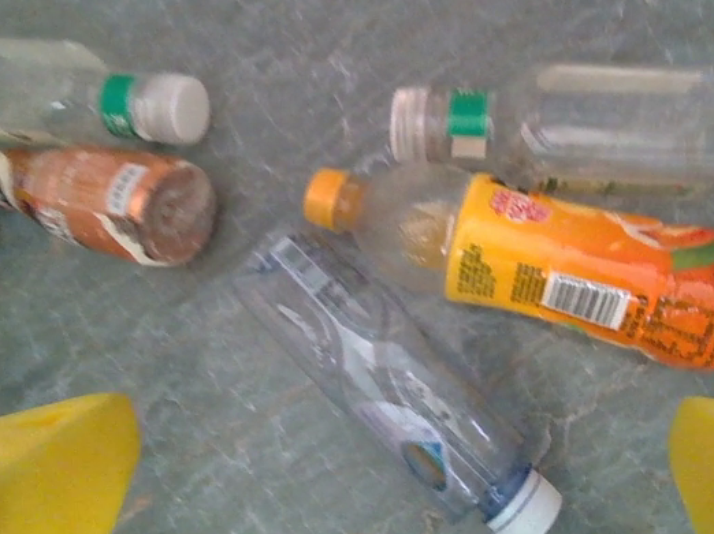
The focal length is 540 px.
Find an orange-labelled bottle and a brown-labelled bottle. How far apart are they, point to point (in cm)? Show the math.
Orange-labelled bottle: pixel (575, 280), depth: about 22.5 cm
Brown-labelled bottle: pixel (111, 204), depth: about 26.4 cm
Gap in the image plane: about 22.0 cm
Depth gap = 26.4 - 22.5 = 3.9 cm
Straight-line distance = sqrt(gap in the image plane^2 + depth gap^2) = sqrt(22.0^2 + 3.9^2) = 22.3 cm
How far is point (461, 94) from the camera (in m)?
0.265
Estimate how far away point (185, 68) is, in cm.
35.1
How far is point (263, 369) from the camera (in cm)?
29.6
